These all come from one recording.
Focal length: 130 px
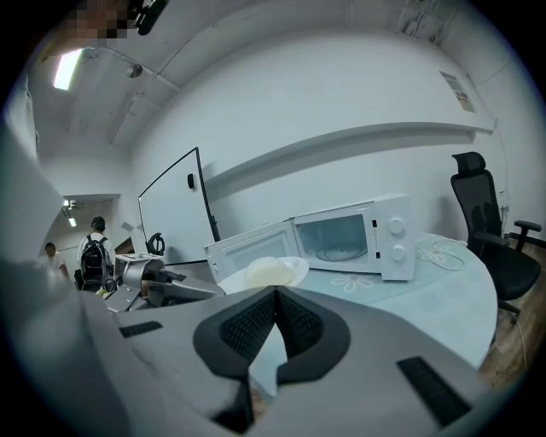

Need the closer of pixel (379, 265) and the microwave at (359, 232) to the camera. Pixel (379, 265)
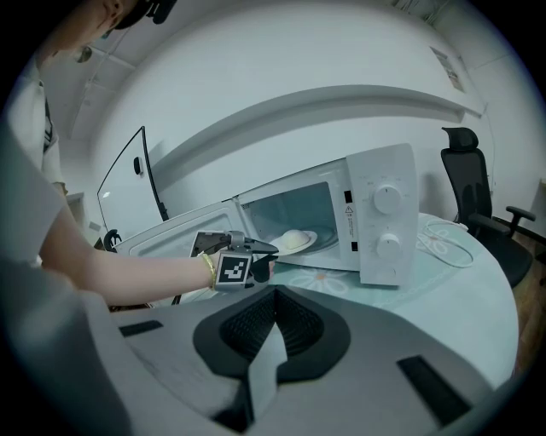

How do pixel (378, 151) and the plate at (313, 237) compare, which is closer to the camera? Pixel (378, 151)
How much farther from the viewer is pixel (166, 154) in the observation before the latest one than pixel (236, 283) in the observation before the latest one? ~980 mm
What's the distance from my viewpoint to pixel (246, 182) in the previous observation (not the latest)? ~1084 mm
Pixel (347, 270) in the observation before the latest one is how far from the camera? ~419 mm
